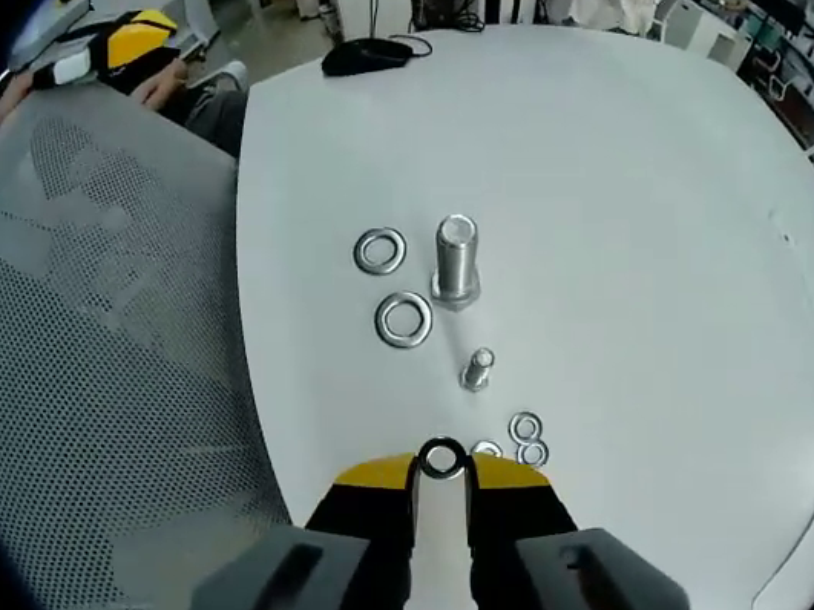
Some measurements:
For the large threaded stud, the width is 0.02 metres.
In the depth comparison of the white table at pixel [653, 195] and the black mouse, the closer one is the white table.
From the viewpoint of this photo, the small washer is 0.14 metres away.
